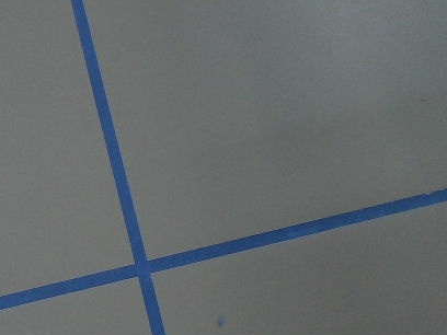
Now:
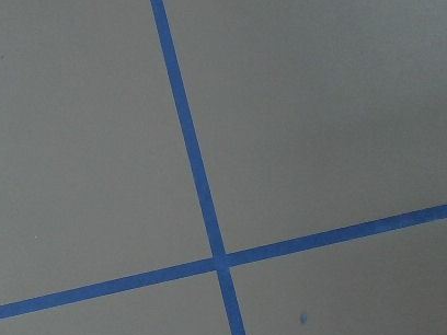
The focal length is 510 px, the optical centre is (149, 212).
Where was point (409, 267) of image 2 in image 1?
[317, 271]
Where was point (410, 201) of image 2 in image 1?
[318, 209]
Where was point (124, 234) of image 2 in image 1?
[47, 242]
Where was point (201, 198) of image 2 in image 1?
[123, 206]
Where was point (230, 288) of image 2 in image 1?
[151, 293]
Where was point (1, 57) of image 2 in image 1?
out of view
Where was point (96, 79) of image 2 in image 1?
[20, 87]
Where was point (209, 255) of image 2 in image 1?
[131, 262]
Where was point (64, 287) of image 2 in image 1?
out of view
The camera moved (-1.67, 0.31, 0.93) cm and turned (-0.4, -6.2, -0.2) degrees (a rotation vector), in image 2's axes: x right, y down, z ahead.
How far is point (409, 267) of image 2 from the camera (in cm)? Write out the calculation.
Same point in image 1: (317, 271)
Lens distortion: small
Without the rotation = (317, 271) rotated by (0.4, 6.2, 0.2) degrees = (380, 271)
Shift in x = 380 - 409 = -29 px
Pixels from centre = 380 - 149 = 231 px
Depth = (focal length · move right - pixels from centre · move ahead) / shift = (510 · (-1.67) - 231 · 0.93) / (-29) = (-851.7 - 214.83) / (-29) = -1066.53 / (-29) = 36.8 cm
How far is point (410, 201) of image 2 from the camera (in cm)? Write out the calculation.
Same point in image 1: (318, 209)
Lens distortion: small
Without the rotation = (318, 209) rotated by (0.4, 6.2, 0.2) degrees = (382, 206)
Shift in x = 382 - 410 = -28 px
Pixels from centre = 382 - 149 = 233 px
Depth = (focal length · move right - pixels from centre · move ahead) / shift = (510 · (-1.67) - 233 · 0.93) / (-28) = (-851.7 - 216.69) / (-28) = -1068.39 / (-28) = 38.2 cm
